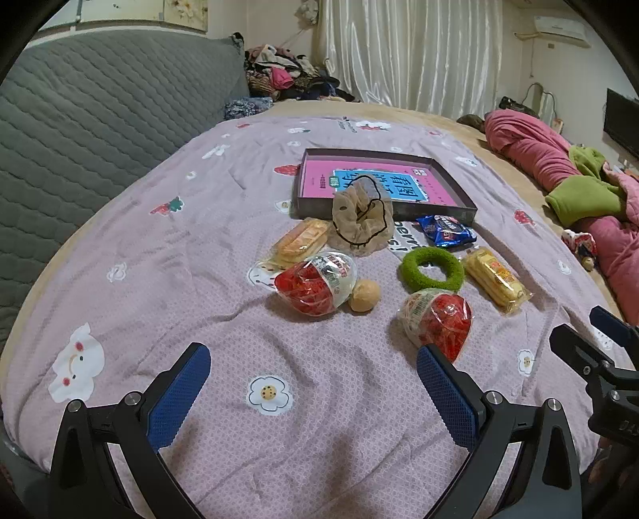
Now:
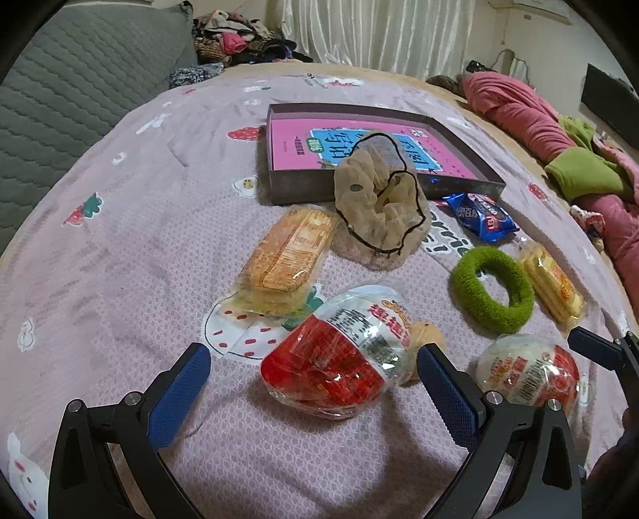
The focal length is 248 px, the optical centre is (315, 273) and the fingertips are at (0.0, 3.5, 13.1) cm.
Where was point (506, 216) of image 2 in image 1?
[463, 230]
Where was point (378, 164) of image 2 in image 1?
[361, 195]
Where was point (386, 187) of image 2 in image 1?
[367, 210]
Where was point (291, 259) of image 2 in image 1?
[300, 241]
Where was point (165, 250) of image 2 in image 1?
[231, 235]
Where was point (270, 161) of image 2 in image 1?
[300, 191]
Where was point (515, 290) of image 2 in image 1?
[449, 273]
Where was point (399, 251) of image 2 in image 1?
[365, 245]
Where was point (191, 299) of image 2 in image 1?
[243, 260]
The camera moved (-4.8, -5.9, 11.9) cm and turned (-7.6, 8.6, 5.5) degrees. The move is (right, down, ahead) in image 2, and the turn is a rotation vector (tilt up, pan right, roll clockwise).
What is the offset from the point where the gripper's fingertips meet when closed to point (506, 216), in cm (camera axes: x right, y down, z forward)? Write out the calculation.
Match in image 1: (463, 230)
Lens distortion: too large to triangulate
Estimated depth ≈ 20.0 cm
Right of the camera ≈ 20.4 cm
Down from the camera ≈ -6.1 cm
Offset = (right, down, depth) - fingertips = (20.4, -6.1, 20.0) - (0.0, 3.5, 13.1) = (20.4, -9.6, 6.9) cm
Between the fingers? no
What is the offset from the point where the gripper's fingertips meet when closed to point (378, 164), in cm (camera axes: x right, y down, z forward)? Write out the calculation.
Match in image 1: (361, 195)
Lens distortion: small
Corrected for the turn = (361, 195) rotated by (7.6, -8.6, -5.5) degrees = (315, 156)
Parallax in x = 315 - 378 = -63 px
Pixels from centre = 315 - 315 = 0 px
Depth = (focal length × move right - pixels from centre × move ahead) / parallax = (248 × (-4.8) - 0 × 11.9) / (-63) = (-1190.4 - 0) / (-63) = -1190.4 / (-63) = 18.9 cm
Right of the camera ≈ 5.3 cm
Down from the camera ≈ -9.1 cm
Offset = (right, down, depth) - fingertips = (5.3, -9.1, 18.9) - (0.0, 3.5, 13.1) = (5.3, -12.6, 5.8) cm
Between the fingers? no
